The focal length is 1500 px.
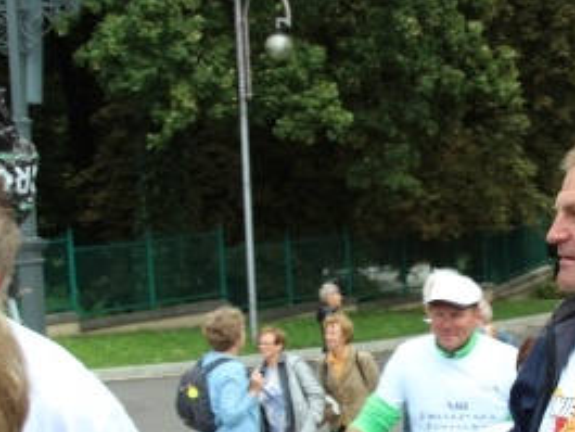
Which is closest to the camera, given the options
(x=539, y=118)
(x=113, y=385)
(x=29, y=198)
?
(x=29, y=198)

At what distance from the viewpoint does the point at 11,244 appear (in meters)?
2.66

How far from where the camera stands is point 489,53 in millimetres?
31457

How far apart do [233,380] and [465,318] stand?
3185mm

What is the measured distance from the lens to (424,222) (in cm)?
3379

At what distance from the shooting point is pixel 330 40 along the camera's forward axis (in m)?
32.0

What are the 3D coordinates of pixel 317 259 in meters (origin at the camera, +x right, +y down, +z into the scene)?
(0.71, 1.02, 35.21)

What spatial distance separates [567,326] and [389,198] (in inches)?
1167

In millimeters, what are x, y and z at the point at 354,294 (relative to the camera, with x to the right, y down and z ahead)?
(1616, 1878, 36016)

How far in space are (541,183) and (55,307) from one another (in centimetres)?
1192

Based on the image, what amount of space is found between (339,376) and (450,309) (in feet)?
16.6

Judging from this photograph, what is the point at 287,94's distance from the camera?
2964 cm

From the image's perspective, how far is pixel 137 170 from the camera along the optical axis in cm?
3425

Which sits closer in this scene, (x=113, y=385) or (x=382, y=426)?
(x=382, y=426)

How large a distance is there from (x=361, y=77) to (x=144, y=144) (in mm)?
5036

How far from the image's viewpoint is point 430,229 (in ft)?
111

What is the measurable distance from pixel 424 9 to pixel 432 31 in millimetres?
593

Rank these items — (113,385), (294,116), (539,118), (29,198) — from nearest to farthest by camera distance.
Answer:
1. (29,198)
2. (113,385)
3. (294,116)
4. (539,118)

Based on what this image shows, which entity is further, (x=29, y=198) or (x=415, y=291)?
(x=415, y=291)

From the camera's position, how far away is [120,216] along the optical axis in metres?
35.3

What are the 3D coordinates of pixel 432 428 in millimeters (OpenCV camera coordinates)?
(642, 941, 6569)

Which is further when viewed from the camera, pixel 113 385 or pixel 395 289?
pixel 395 289

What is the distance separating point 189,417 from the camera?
9395 millimetres
